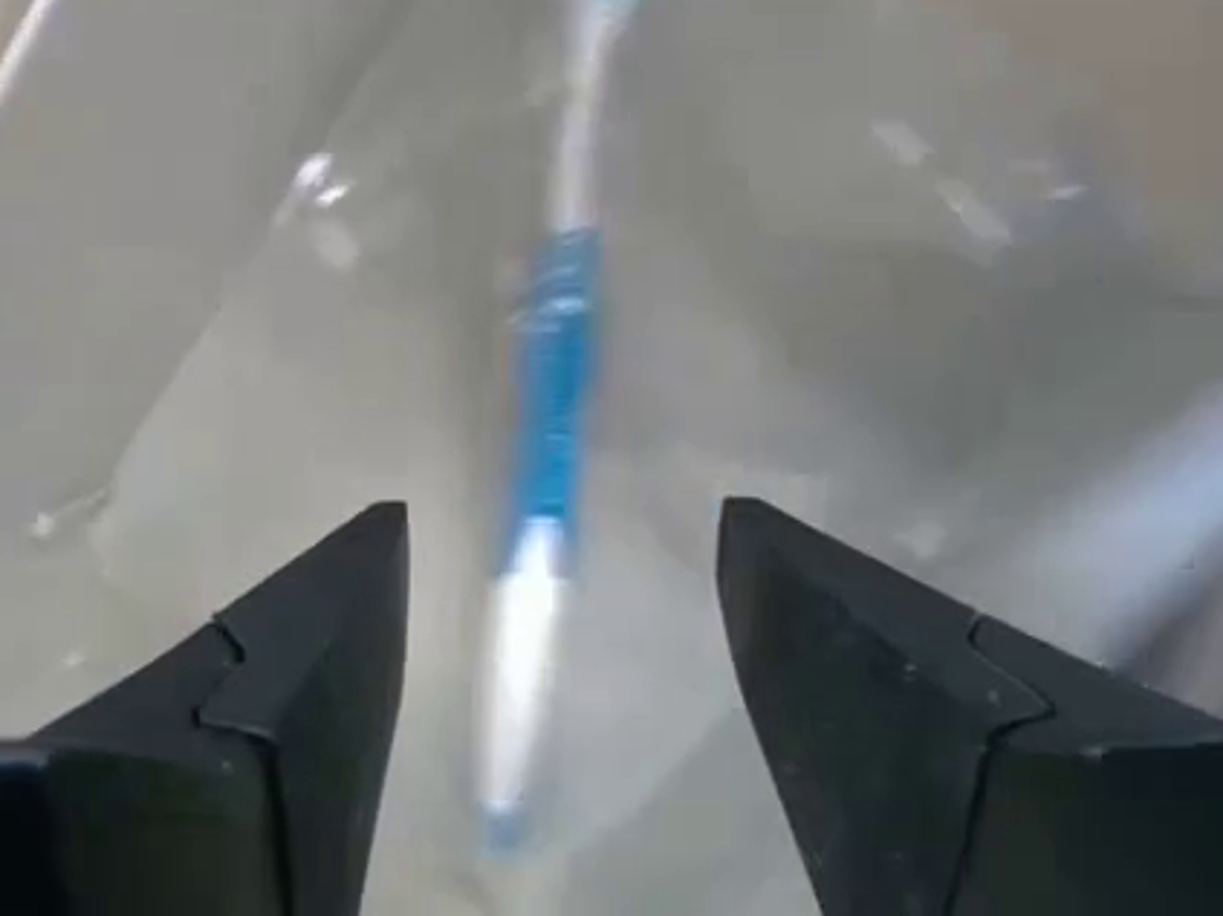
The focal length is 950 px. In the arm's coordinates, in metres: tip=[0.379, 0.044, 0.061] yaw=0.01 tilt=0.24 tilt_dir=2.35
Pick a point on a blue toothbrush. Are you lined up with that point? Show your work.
Blue toothbrush: pixel (556, 342)
Going straight down, the gripper lands at: (612, 427)
Offset right in the picture ≈ -0.010 m
Offset up in the picture ≈ 0.016 m
Picture right, in the arm's axes = (cos(yaw), sin(yaw)) = (cos(0.01), sin(0.01)) = (1.000, 0.010)
Picture up, in the arm's axes = (-sin(yaw), cos(yaw)) = (-0.010, 1.000)
Move = offset right · picture right + offset up · picture up = -0.010 · (1.000, 0.010) + 0.016 · (-0.010, 1.000) = (-0.010, 0.016) m
New position = tip + move = (0.379, 0.044) + (-0.010, 0.016) = (0.369, 0.060) m
Length of the move = √((-0.010)² + 0.016²) = 0.019 m
Lined up (within 0.02 m)? 0.019 < 0.02, so yes
